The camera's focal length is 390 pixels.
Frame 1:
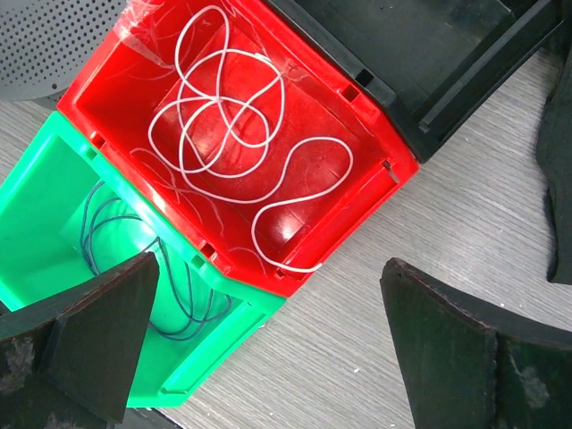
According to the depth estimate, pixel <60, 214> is 28.4 cm from the camera.
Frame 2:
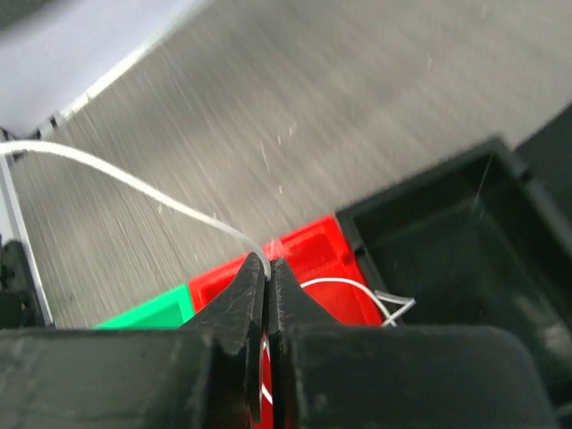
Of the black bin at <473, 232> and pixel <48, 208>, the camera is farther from pixel <48, 208>.
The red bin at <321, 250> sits 29.2 cm from the camera.
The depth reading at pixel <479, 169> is 27.1 cm.
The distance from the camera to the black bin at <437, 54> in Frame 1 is 25.4 cm.
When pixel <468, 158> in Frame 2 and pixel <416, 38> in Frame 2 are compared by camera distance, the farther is pixel <416, 38> in Frame 2.
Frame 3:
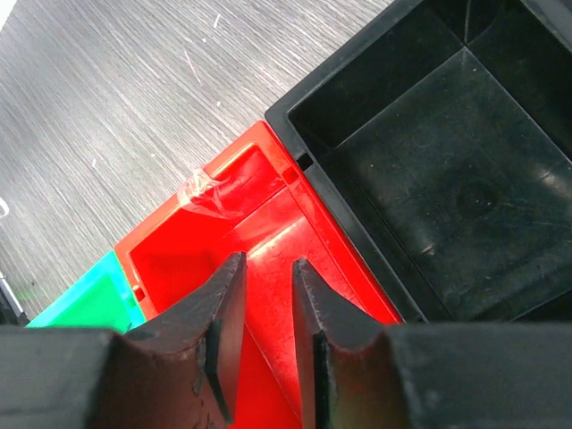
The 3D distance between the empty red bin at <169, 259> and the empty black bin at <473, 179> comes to 19.1 cm.
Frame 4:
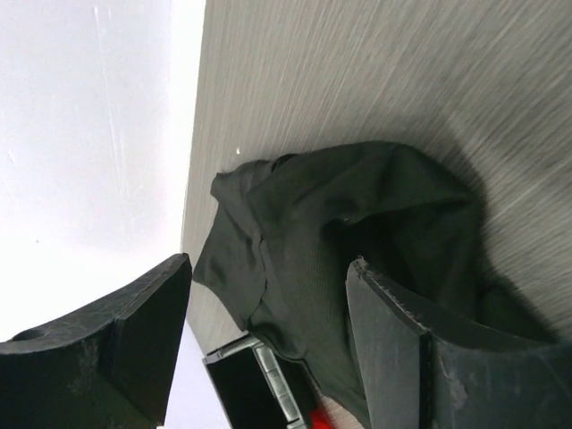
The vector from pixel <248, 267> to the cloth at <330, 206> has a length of 24.1 cm.
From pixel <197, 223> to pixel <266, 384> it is 29.3 cm.
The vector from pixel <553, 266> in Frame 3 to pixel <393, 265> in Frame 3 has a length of 10.1 cm.
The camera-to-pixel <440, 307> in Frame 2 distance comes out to 30.0 cm.
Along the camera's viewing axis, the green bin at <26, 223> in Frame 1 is 26.1 cm out.
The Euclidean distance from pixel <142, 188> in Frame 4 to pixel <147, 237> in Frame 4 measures 16.6 cm.
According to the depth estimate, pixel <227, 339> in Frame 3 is 10.4 cm from the camera.
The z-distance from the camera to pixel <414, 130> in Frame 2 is 35.8 cm.
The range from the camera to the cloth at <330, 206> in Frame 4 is 19.3 cm.
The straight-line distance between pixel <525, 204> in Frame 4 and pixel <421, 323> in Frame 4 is 13.4 cm.
